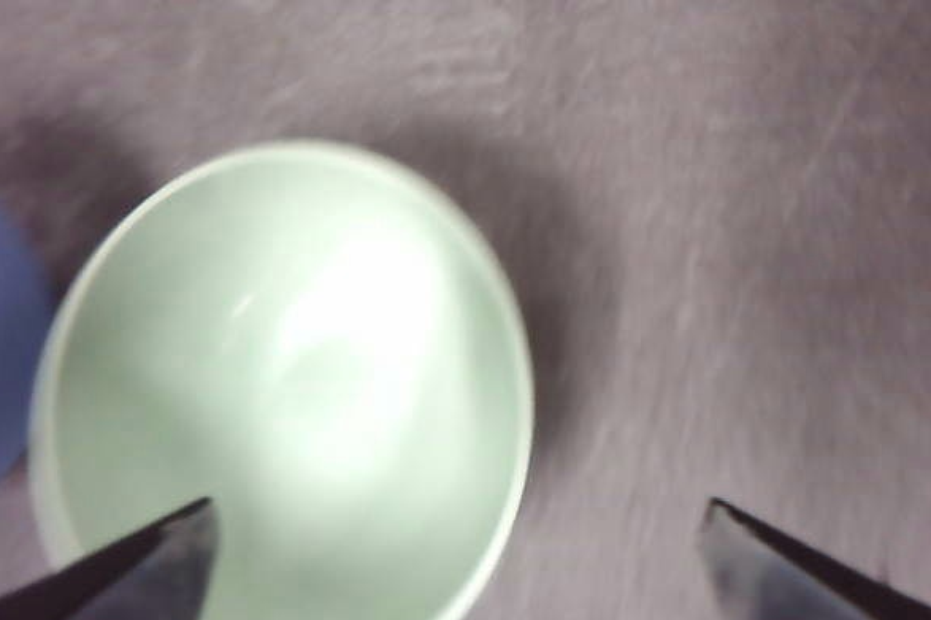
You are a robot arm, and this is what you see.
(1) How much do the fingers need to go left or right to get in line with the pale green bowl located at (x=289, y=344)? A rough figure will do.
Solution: 5 cm left
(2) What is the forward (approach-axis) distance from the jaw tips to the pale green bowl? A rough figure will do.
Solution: ~11 cm
